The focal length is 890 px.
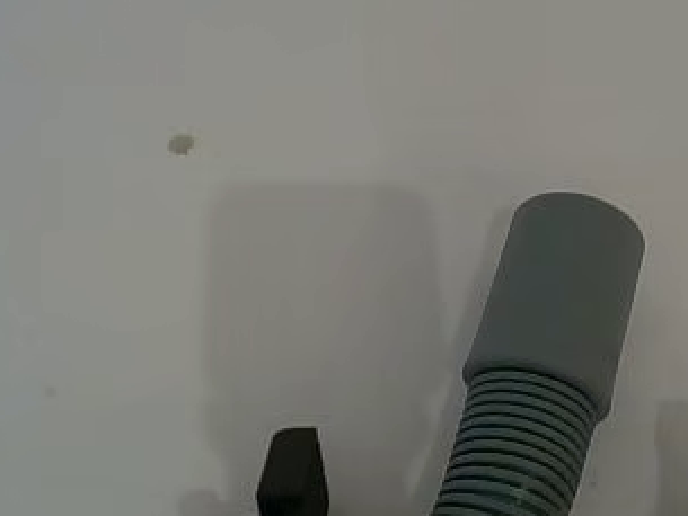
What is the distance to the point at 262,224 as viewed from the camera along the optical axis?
0.661 ft

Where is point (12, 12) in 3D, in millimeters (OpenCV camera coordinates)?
(-82, -61, 242)

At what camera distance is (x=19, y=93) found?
0.746ft

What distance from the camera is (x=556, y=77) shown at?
0.723ft

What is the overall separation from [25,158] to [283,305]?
0.237 feet

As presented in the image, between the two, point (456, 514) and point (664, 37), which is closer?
point (456, 514)

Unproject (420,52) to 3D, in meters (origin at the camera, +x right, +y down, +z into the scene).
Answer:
(0.020, -0.051, 0.226)

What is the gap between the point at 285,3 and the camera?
23.8 cm

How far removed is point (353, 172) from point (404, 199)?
0.046ft

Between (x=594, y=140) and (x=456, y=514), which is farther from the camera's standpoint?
(x=594, y=140)

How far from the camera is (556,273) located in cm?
15.7

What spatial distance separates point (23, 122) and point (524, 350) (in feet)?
0.447

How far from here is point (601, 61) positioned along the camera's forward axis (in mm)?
224

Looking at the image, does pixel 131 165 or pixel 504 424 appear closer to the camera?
pixel 504 424

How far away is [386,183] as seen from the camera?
8.09 inches

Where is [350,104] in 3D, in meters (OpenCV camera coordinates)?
(0.002, -0.036, 0.219)

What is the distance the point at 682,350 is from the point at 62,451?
0.428ft

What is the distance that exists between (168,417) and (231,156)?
0.065m

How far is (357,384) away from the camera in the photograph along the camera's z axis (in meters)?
0.181

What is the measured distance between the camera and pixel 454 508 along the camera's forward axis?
134mm

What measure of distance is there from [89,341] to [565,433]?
3.97 inches
